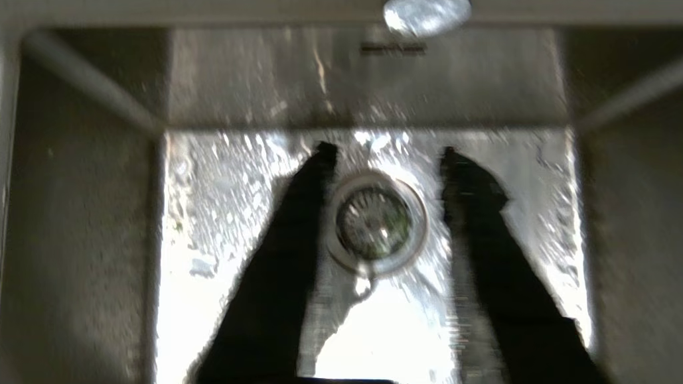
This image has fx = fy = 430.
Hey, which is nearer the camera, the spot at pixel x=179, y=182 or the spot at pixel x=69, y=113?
The spot at pixel x=69, y=113.
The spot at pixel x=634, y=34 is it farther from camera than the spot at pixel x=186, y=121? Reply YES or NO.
NO.
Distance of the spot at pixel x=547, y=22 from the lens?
29.3 cm.
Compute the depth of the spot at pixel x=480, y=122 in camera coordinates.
46.6 cm.
